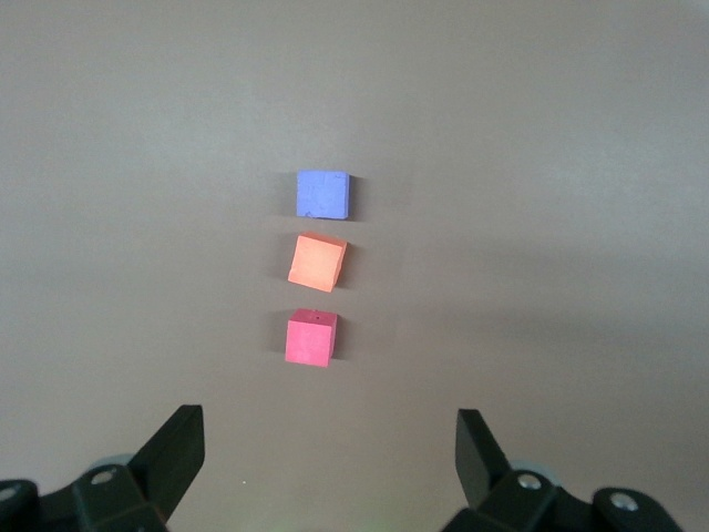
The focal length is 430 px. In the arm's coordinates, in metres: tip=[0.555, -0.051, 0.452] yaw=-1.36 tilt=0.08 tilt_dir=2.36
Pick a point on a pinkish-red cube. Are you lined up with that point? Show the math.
Pinkish-red cube: pixel (311, 338)
Where the gripper would land: (373, 271)
Error right in the picture ≈ -0.082 m
Error up in the picture ≈ -0.083 m
Picture right, in the arm's axes = (cos(yaw), sin(yaw)) = (cos(-1.36), sin(-1.36)) = (0.209, -0.978)
Picture up, in the arm's axes = (-sin(yaw), cos(yaw)) = (0.978, 0.209)
Move = error right × picture right + error up × picture up = -0.082 × (0.209, -0.978) + (-0.083) × (0.978, 0.209) = (-0.098, 0.063) m
Goal = tip + move = (0.555, -0.051) + (-0.098, 0.063) = (0.457, 0.012) m
Length of the move = √((-0.098)² + 0.063²) = 0.117 m
Lined up (within 0.02 m)? 0.117 ≥ 0.02, so no
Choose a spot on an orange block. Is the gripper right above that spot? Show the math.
Orange block: pixel (318, 263)
Where the gripper would land: (373, 271)
Error right in the picture ≈ -0.071 m
Error up in the picture ≈ 0.019 m
Picture right, in the arm's axes = (cos(yaw), sin(yaw)) = (cos(-1.36), sin(-1.36)) = (0.209, -0.978)
Picture up, in the arm's axes = (-sin(yaw), cos(yaw)) = (0.978, 0.209)
Move = error right × picture right + error up × picture up = -0.071 × (0.209, -0.978) + 0.019 × (0.978, 0.209) = (0.004, 0.073) m
Goal = tip + move = (0.555, -0.051) + (0.004, 0.073) = (0.559, 0.022) m
Length of the move = √(0.004² + 0.073²) = 0.073 m
Lined up (within 0.02 m)? 0.073 ≥ 0.02, so no
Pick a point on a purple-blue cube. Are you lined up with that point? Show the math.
Purple-blue cube: pixel (322, 193)
Where the gripper would land: (373, 271)
Error right in the picture ≈ -0.061 m
Error up in the picture ≈ 0.109 m
Picture right, in the arm's axes = (cos(yaw), sin(yaw)) = (cos(-1.36), sin(-1.36)) = (0.209, -0.978)
Picture up, in the arm's axes = (-sin(yaw), cos(yaw)) = (0.978, 0.209)
Move = error right × picture right + error up × picture up = -0.061 × (0.209, -0.978) + 0.109 × (0.978, 0.209) = (0.094, 0.082) m
Goal = tip + move = (0.555, -0.051) + (0.094, 0.082) = (0.649, 0.031) m
Length of the move = √(0.094² + 0.082²) = 0.125 m
Lined up (within 0.02 m)? 0.125 ≥ 0.02, so no
